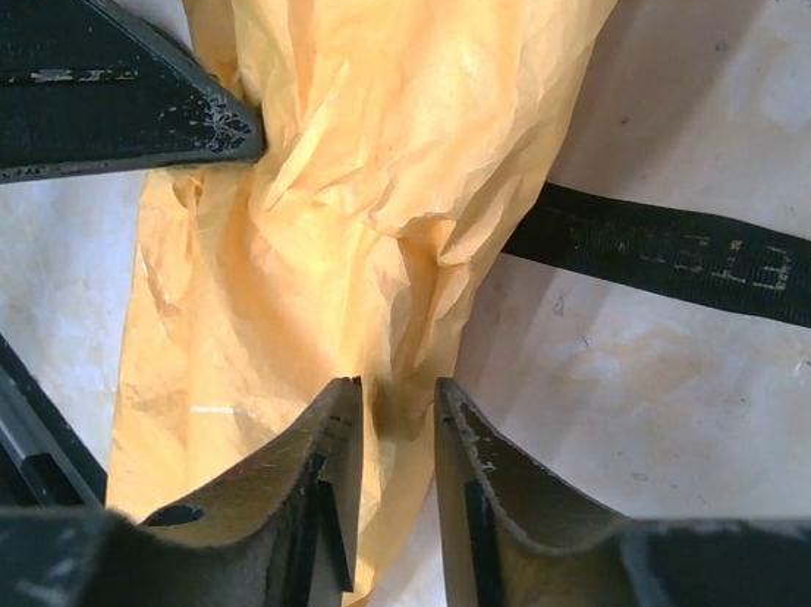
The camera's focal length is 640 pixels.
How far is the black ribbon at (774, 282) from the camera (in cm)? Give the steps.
True size ≈ 1.8 cm
Opposite edges: (766, 318), (785, 235)
Size in pixels = √((785 - 766)² + (318 - 235)²) = 85 px
Distance = focal length × true size / size in pixels = 640 × 1.8 / 85 = 13.6 cm
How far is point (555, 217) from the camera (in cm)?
16.6
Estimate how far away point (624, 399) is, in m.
0.159
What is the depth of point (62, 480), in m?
0.329
